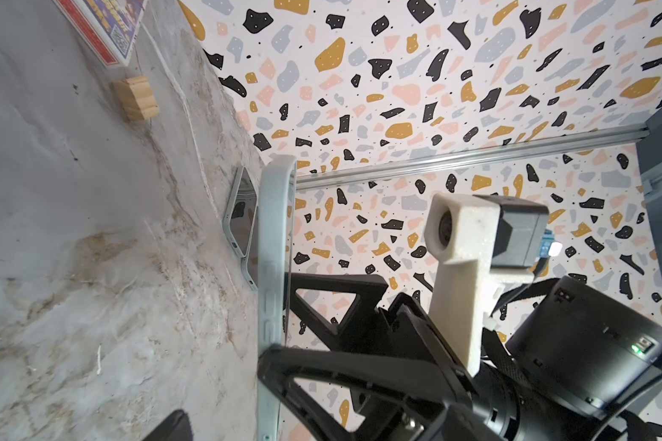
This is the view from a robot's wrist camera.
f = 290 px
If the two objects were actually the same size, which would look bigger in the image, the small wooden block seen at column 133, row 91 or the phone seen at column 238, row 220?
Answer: The small wooden block
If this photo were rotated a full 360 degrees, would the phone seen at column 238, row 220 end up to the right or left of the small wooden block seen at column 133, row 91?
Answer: Right
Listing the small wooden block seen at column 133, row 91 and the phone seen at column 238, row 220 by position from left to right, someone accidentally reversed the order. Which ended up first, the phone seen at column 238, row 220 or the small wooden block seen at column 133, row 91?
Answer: The phone
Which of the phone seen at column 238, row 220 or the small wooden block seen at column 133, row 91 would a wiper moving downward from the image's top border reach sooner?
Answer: The small wooden block
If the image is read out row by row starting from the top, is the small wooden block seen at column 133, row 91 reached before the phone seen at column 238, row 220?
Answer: Yes
